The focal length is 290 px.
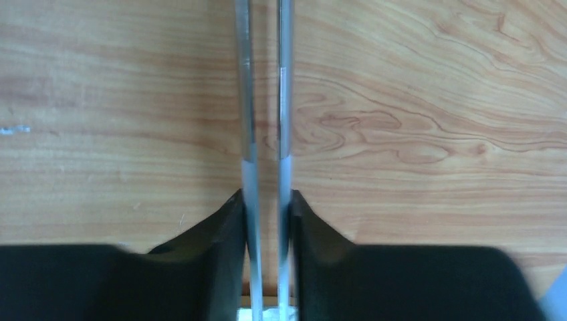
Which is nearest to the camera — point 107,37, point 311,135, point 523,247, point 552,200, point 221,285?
point 221,285

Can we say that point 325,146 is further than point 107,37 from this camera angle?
Yes

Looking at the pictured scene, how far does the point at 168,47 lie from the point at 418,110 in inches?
5.39

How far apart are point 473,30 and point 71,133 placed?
0.202 meters

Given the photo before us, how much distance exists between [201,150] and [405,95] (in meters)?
0.114

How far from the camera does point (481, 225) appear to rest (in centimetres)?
24.8

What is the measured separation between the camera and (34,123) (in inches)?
4.21

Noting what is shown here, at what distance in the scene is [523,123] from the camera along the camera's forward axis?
207 mm

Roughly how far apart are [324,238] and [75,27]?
0.360 ft

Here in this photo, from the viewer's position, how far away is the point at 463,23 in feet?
0.498

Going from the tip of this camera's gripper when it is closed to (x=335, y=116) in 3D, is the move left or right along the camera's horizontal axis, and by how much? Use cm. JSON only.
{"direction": "right", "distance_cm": 3.5}

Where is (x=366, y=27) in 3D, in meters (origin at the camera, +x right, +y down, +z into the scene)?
(0.040, -0.062, 0.135)

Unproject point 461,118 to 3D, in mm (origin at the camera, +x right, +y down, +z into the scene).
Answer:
(115, -26, 182)

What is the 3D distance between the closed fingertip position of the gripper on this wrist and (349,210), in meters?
0.062

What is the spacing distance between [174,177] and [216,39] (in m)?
0.065

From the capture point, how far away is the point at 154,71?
11.3 centimetres

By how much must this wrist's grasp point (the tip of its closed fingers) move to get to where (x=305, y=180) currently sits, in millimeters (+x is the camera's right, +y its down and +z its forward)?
(20, -8, 13)

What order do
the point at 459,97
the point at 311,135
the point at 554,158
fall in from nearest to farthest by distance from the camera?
1. the point at 311,135
2. the point at 459,97
3. the point at 554,158

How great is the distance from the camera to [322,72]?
13.7 centimetres

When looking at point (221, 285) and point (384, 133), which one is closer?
point (221, 285)

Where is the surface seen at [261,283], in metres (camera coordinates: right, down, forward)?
(-0.012, 0.076, 0.173)

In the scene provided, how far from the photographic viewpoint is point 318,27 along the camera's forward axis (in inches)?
5.01

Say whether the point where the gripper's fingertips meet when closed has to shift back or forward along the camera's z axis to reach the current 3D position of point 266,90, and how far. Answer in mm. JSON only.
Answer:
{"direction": "back", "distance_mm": 18}

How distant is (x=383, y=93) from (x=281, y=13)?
70 mm

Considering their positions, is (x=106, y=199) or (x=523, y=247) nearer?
(x=106, y=199)

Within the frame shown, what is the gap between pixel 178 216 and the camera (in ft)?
0.474

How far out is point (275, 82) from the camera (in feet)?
0.430
